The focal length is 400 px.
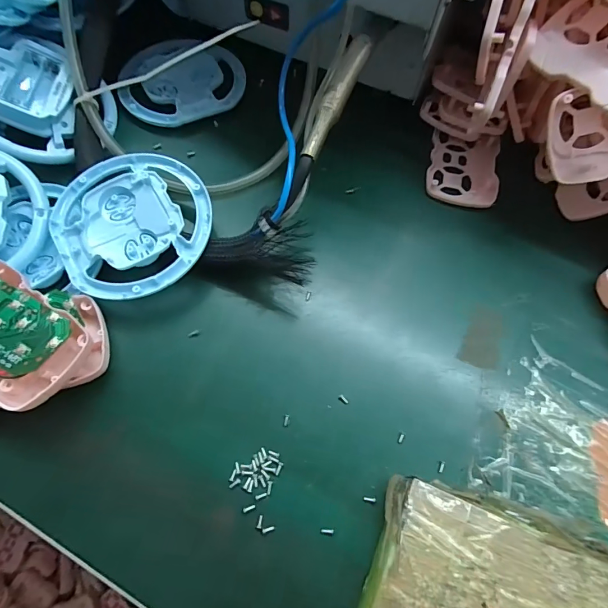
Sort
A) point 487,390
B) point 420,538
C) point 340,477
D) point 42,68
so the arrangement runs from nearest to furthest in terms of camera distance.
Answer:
point 420,538 → point 340,477 → point 487,390 → point 42,68

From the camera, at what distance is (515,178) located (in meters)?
0.31

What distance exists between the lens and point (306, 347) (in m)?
0.26

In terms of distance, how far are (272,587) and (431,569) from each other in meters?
0.08

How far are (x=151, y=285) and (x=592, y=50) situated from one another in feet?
0.95

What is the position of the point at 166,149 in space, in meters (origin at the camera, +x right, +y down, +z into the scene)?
(-0.110, -0.124, 0.316)

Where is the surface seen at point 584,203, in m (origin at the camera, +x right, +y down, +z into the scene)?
(0.211, -0.075, 0.297)

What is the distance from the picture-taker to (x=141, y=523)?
0.21 meters

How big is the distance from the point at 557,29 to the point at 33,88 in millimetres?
354

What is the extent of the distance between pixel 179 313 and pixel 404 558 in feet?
0.62

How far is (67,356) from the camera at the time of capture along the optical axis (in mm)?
221

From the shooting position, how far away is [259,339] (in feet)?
0.84

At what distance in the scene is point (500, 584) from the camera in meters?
0.19

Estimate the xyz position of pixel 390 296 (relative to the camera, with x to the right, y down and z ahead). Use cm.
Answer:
(5.9, -0.5, 27.1)

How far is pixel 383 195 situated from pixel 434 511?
0.22 meters

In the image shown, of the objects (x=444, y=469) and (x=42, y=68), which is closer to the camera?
(x=444, y=469)

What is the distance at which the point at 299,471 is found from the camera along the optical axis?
8.97 inches

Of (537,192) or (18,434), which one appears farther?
(537,192)

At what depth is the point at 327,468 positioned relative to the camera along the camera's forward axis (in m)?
0.23

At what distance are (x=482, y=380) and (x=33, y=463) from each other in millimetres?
274

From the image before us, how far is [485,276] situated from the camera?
0.28m

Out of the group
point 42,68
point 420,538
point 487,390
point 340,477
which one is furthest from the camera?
point 42,68

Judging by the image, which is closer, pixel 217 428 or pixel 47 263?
pixel 217 428
